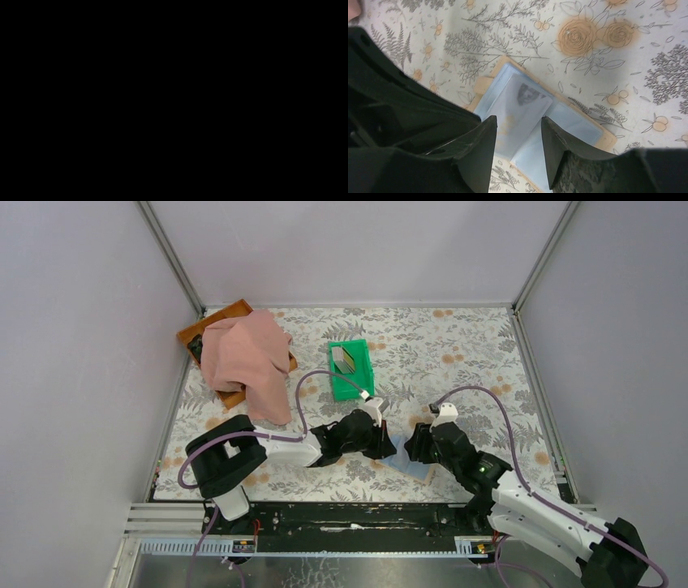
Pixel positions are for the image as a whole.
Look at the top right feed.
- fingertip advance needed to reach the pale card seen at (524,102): 3.2 centimetres
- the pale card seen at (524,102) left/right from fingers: 0.6 centimetres to the right
